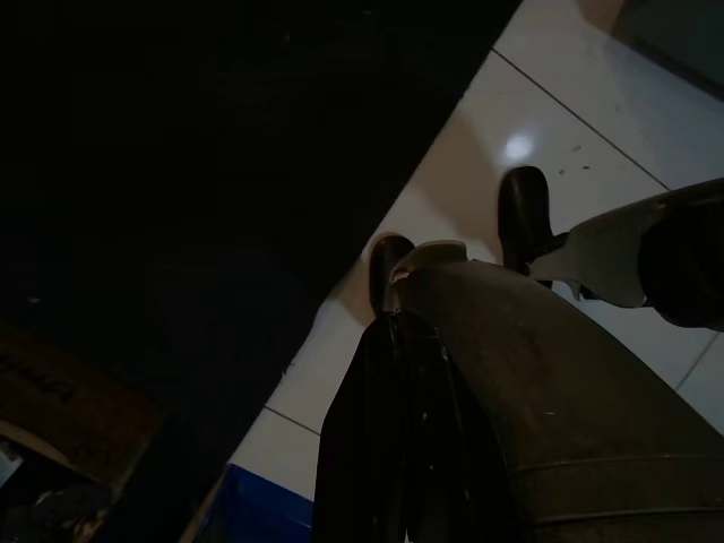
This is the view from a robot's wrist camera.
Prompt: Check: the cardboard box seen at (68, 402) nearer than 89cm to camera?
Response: Yep

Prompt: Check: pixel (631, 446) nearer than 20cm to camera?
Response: Yep

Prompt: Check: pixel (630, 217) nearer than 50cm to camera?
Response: Yep

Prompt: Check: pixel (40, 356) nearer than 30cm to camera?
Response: Nope

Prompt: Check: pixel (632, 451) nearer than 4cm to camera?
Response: Nope

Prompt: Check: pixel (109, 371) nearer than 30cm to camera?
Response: Nope

